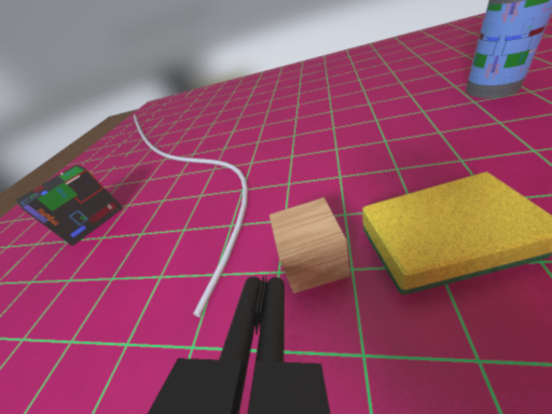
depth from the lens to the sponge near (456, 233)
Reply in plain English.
Maybe 14.5 cm.
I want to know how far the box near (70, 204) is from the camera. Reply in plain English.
27.4 cm, roughly.
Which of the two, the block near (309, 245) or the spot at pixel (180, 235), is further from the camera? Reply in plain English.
The spot at pixel (180, 235) is deeper.
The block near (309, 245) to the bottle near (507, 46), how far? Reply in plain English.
31.0 cm or so.
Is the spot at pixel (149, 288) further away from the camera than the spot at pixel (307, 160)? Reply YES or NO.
NO
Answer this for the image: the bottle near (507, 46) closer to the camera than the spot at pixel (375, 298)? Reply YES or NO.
NO
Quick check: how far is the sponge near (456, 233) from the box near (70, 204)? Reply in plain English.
Estimated: 36.7 cm.
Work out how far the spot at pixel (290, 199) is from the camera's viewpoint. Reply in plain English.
Looks like 24.6 cm.
